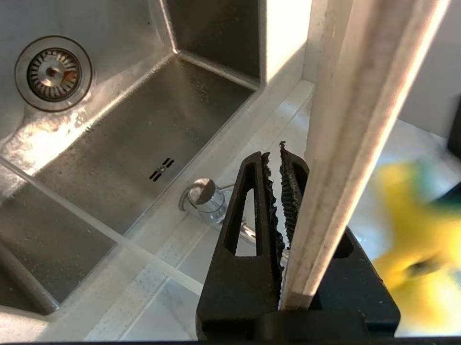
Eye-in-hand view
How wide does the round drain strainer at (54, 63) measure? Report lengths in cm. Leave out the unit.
11.1
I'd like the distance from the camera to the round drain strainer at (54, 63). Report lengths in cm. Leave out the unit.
46.3
